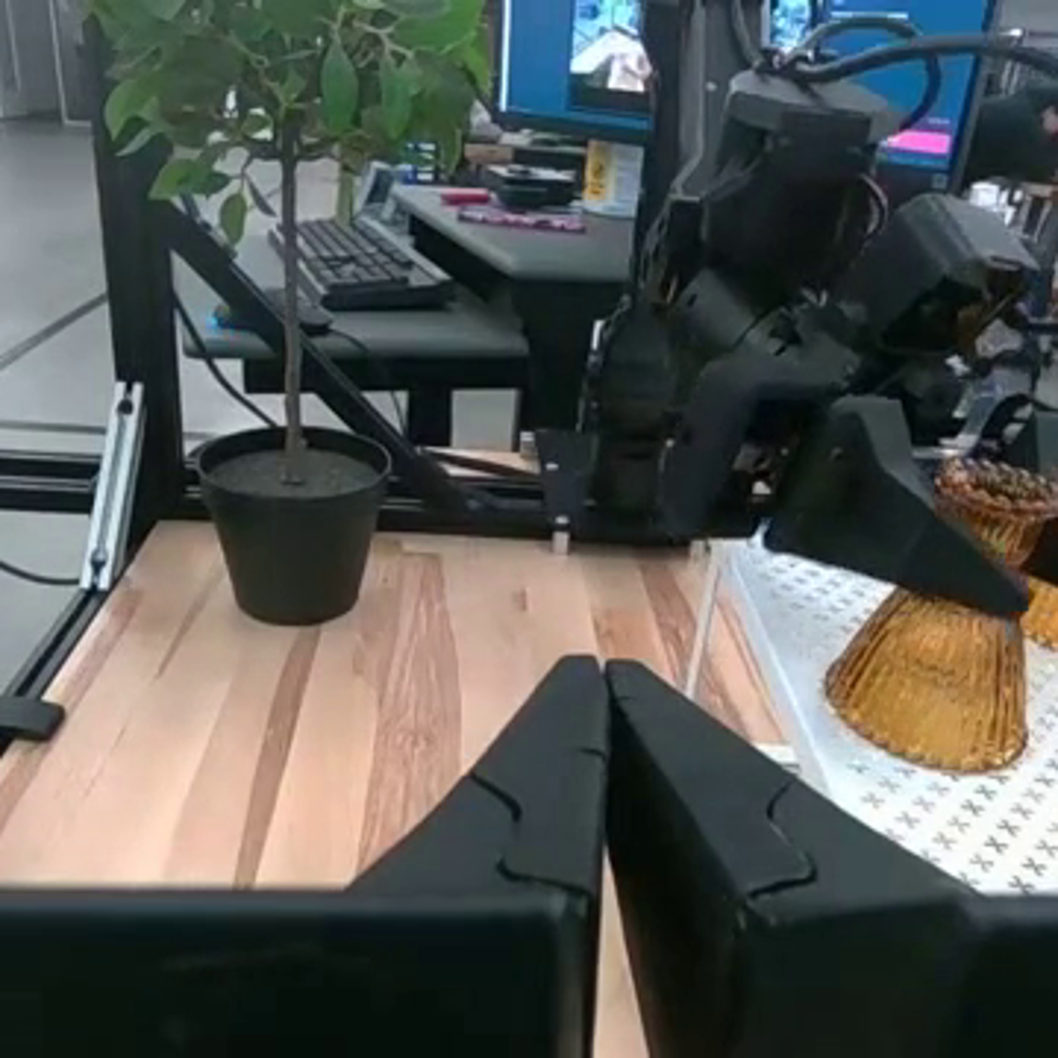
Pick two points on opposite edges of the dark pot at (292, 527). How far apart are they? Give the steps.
Real size: about 9.4 cm
Opposite edges: (218, 527), (374, 527)
Apparent size = 374 - 218 = 156 px
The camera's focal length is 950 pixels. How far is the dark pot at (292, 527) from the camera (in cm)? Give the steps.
Depth = focal length * real size / apparent size = 950 * 9.4 / 156 = 57.2 cm
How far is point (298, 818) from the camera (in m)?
0.455
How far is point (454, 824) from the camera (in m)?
0.066
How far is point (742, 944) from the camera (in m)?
0.057
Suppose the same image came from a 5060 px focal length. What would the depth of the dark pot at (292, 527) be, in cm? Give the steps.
Depth = focal length * real size / apparent size = 5060 * 9.4 / 156 = 304.9 cm
